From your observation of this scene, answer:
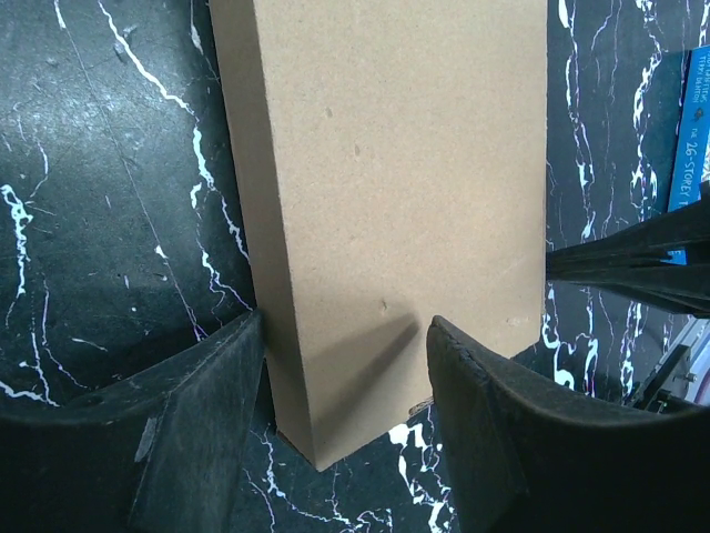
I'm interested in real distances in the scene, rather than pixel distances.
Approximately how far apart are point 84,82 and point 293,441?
122 mm

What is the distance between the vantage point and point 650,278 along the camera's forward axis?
204 mm

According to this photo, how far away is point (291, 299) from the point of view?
0.125 m

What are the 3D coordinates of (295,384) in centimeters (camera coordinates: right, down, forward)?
(-1.6, 3.6, 13.5)

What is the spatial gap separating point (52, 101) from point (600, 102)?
30.2cm

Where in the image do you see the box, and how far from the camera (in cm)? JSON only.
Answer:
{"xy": [411, 189], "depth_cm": 14.3}

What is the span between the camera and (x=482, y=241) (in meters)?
0.169

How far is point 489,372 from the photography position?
0.301 feet

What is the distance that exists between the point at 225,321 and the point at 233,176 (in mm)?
48

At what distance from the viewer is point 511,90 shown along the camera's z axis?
166 millimetres

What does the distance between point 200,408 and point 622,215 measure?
346 mm

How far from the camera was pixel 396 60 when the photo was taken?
0.132m

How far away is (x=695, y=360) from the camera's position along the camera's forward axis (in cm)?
50.7

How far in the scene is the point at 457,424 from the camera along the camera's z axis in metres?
0.106

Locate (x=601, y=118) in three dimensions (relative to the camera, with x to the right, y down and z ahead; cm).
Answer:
(16.8, -10.0, 28.4)

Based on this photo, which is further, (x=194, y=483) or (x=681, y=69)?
(x=681, y=69)

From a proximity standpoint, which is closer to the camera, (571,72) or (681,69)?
(571,72)

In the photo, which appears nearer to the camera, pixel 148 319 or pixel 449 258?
pixel 148 319
